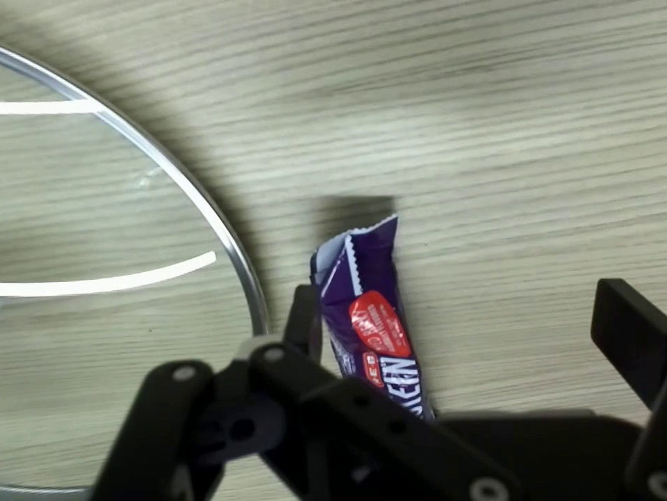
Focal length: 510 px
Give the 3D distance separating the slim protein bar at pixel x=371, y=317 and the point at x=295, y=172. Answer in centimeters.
Just about 7.0 cm.

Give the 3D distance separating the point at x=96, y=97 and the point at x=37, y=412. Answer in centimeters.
Just about 19.0 cm.

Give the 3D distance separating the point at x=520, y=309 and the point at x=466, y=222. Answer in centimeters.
Just about 5.9 cm.

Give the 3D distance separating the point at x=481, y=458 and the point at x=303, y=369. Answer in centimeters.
Just about 4.6 cm.

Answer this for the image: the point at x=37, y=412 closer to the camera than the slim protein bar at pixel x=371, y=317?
nope

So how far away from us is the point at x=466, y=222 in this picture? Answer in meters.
About 0.227 m.

